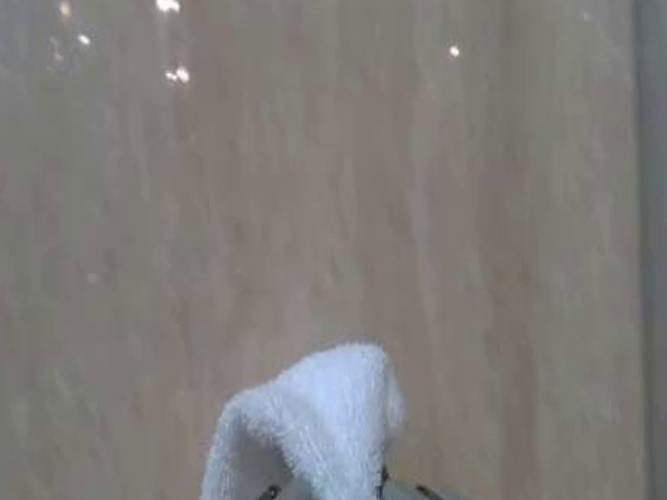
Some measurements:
Relative to the camera, pixel column 161, row 303 sits at a depth of 249 mm.
The distance from pixel column 136, row 383 to pixel column 339, row 100 is 149 mm.
Taking depth into account, pixel column 135, row 250 and pixel column 383, row 83 are 142 mm apart.
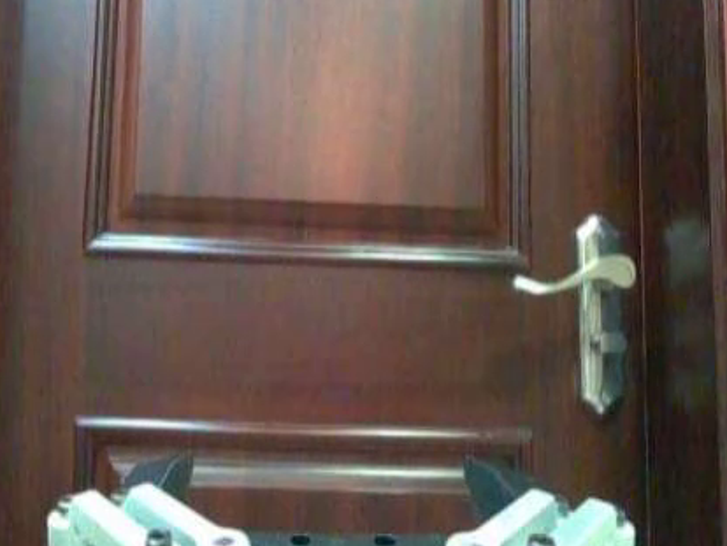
Relative to the camera, pixel column 724, row 129 sits at a depth of 526 mm.
The distance from pixel column 724, row 129 to pixel column 506, row 41 is 202 mm.
Taking depth into account, pixel column 582, row 390 and pixel column 4, row 186 are 587 mm apart.
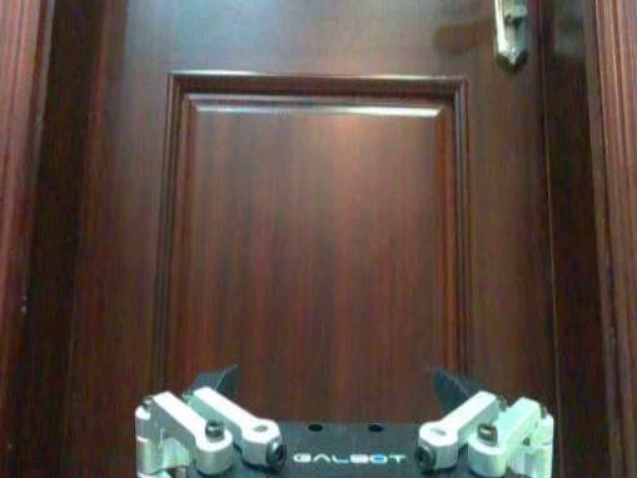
Relative to the camera, pixel column 608, row 26 sits at a depth of 501 mm.
The distance from pixel column 418, row 394 to pixel column 13, row 364 is 499 mm.
Taking depth into account, pixel column 70, row 16 and pixel column 537, row 189 are 671 mm apart.
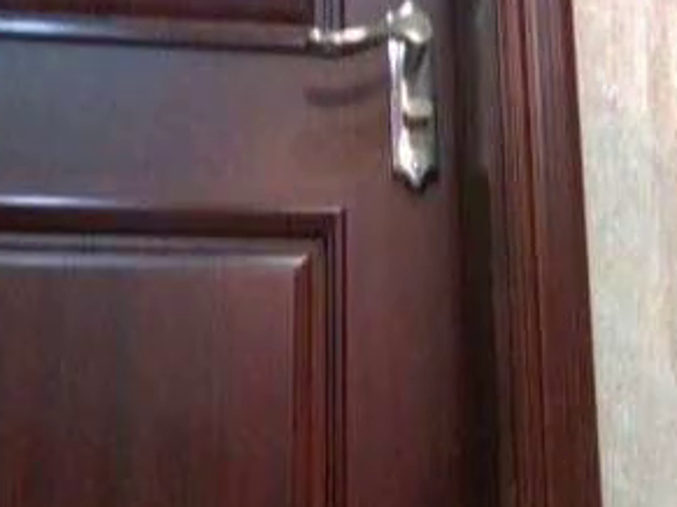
Relative to the camera, pixel column 329, row 5 sits at a depth of 788 mm.
The distance from pixel column 480, row 305 to pixel column 389, row 68 is 210 mm.
Taking depth into account, pixel column 136, row 484 and pixel column 329, row 5 are 397 mm apart.
